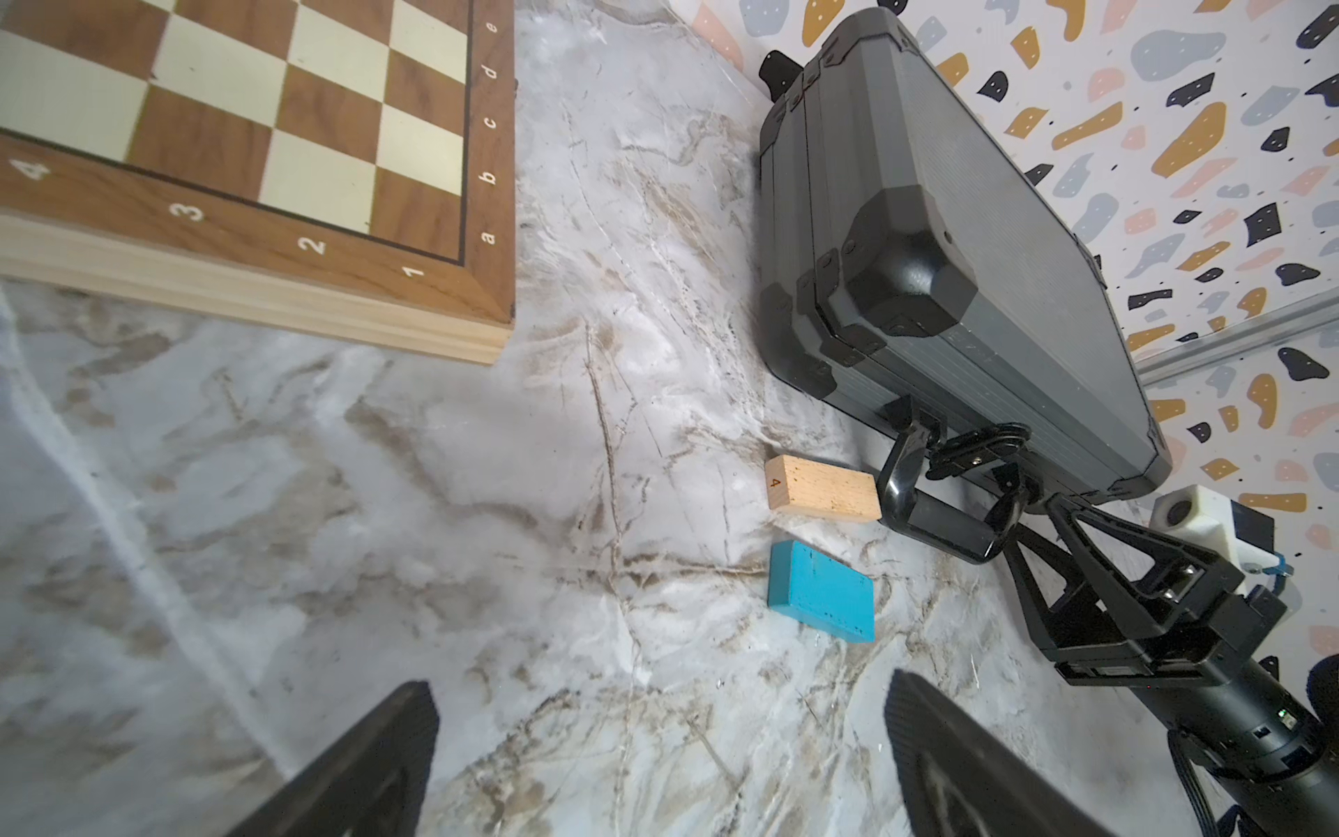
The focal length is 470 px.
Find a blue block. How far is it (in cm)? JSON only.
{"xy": [820, 591], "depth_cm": 22.1}
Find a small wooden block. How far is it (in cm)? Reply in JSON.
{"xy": [816, 489], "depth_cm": 24.3}
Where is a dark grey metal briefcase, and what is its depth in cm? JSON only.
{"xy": [932, 286], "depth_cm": 20.7}
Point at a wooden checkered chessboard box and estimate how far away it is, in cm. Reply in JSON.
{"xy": [258, 158], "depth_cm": 13.1}
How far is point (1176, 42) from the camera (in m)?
0.37
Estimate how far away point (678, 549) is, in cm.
20.2
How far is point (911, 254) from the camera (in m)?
0.20
